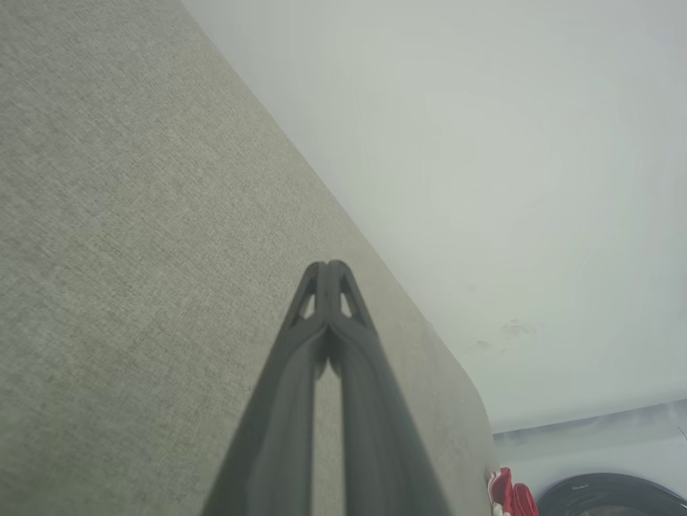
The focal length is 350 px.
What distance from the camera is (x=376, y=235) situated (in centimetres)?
70.6

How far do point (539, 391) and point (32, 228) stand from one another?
1195mm

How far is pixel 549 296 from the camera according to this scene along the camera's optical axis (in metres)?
0.788

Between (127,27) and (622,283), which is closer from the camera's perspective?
(127,27)

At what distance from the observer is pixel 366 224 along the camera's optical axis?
69.1cm

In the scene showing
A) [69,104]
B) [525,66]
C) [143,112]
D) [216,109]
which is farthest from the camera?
[525,66]

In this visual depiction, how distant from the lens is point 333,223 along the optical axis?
40.7cm

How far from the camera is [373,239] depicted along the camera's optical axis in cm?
71.3

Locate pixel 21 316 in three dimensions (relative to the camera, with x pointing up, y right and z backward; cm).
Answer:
(-2.3, -12.6, -13.2)

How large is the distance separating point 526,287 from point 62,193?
0.818 metres

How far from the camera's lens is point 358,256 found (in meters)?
0.430

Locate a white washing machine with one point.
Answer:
[600, 448]

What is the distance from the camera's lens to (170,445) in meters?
0.164

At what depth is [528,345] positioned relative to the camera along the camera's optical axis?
0.895 metres

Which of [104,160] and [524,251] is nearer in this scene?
[104,160]

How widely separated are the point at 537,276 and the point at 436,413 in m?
0.462

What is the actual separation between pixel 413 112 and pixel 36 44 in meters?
0.480

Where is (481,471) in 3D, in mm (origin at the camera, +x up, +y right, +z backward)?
(-300, 194, -497)
